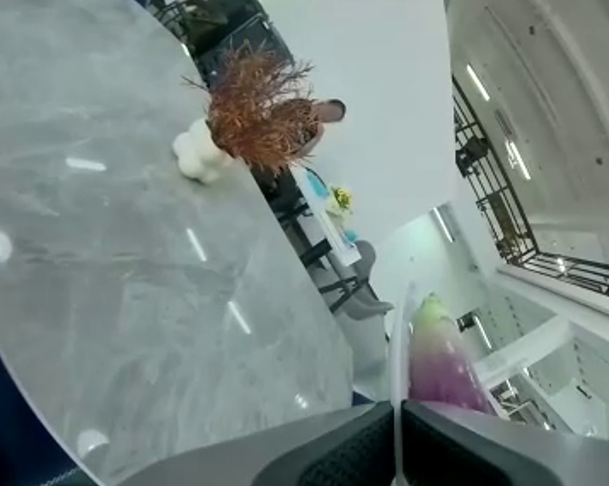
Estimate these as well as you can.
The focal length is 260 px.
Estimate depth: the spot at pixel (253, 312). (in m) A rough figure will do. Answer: 0.4 m
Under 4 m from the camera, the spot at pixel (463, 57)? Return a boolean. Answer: false
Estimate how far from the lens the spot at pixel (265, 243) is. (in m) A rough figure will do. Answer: 0.6 m
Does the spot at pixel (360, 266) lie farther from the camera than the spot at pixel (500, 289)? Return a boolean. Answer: false
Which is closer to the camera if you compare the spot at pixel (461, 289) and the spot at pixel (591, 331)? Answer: the spot at pixel (591, 331)
